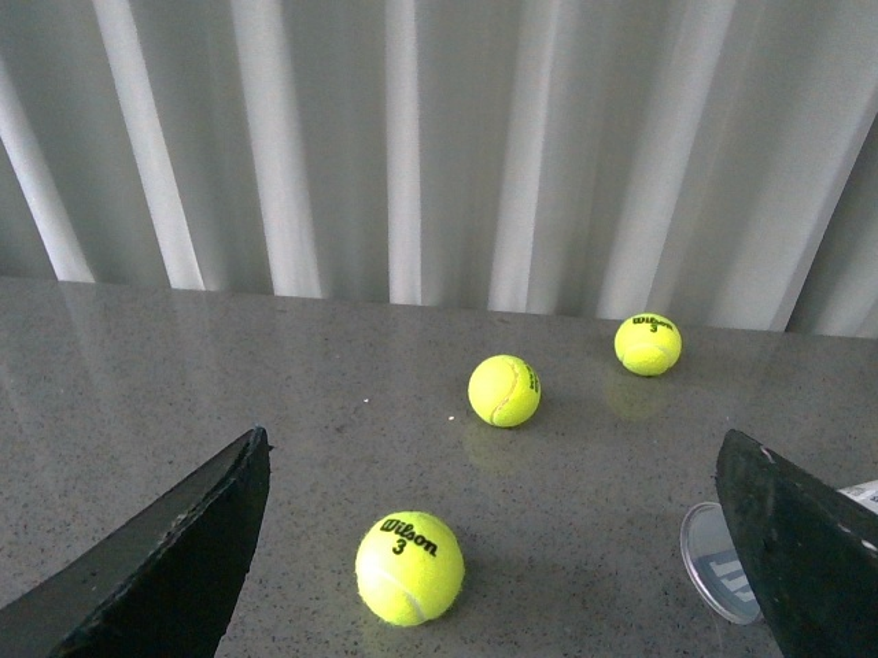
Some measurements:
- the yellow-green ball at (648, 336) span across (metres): 0.068
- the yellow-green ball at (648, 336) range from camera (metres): 0.584
